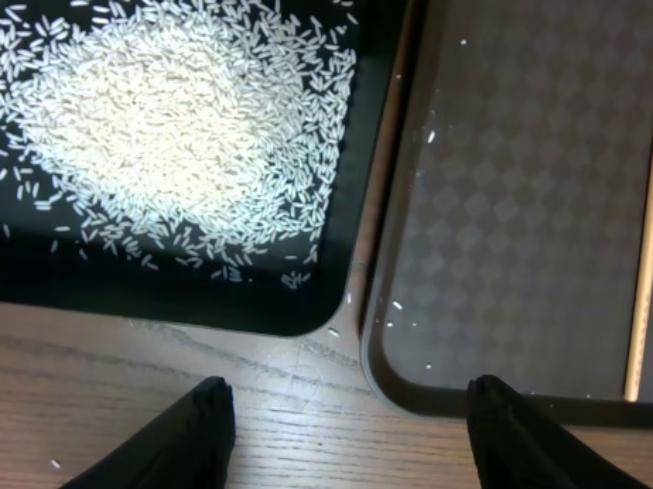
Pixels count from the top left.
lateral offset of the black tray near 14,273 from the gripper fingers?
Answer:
left by 15.4 centimetres
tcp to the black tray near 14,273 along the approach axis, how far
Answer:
11.2 centimetres
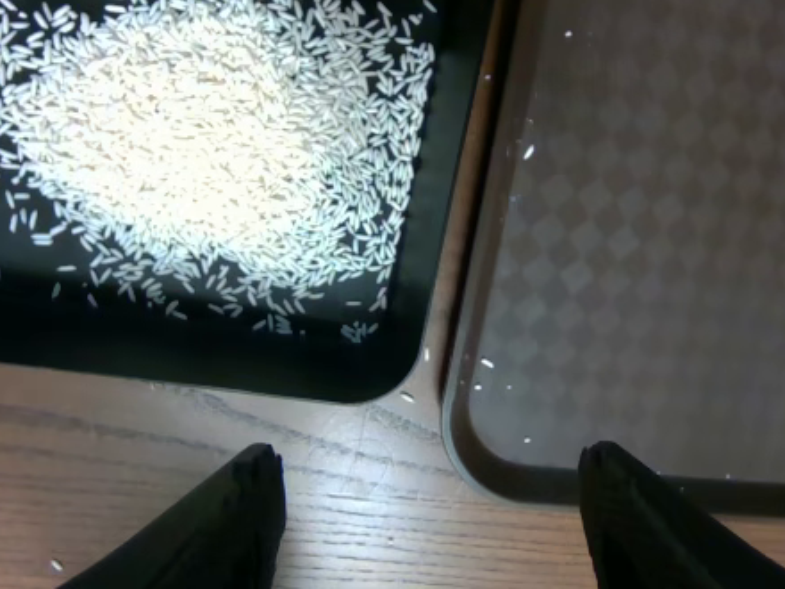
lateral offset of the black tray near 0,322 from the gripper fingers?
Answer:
left by 15.8 centimetres
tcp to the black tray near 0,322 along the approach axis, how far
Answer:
11.2 centimetres
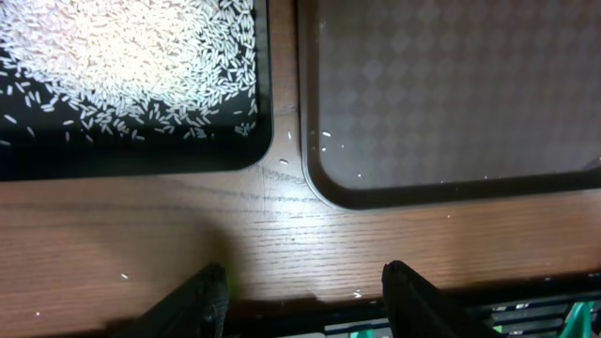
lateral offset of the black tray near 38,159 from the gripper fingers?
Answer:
left by 17.2 centimetres
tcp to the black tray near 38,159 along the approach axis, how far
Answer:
10.9 centimetres
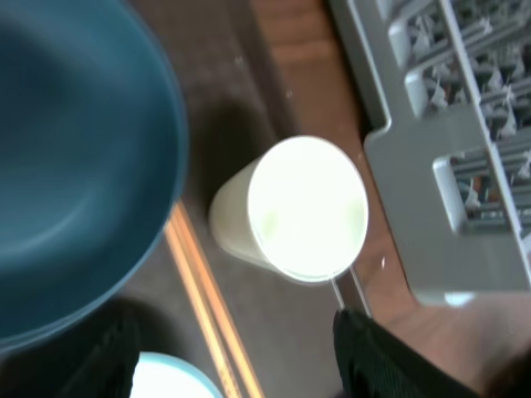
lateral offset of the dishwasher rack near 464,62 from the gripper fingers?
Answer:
right by 15.4 centimetres
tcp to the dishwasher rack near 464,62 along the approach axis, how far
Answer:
18.4 centimetres
